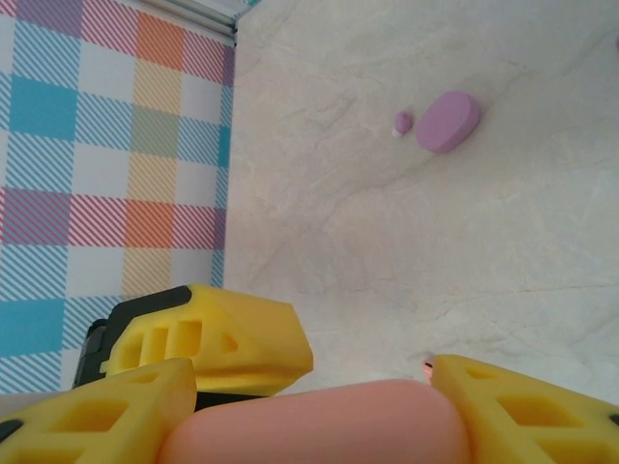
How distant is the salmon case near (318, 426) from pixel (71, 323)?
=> Approximately 70.0 centimetres.
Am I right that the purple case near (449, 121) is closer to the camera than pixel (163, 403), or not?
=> No.
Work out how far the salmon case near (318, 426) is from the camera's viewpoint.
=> 6.5 centimetres from the camera.
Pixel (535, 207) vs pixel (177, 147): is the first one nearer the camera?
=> Yes.
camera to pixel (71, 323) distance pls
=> About 63.1 centimetres.
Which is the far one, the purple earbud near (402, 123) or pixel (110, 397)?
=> Farther: the purple earbud near (402, 123)
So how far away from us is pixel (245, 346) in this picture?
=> 9.7 centimetres, roughly.
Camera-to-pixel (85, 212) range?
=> 64.4 centimetres.
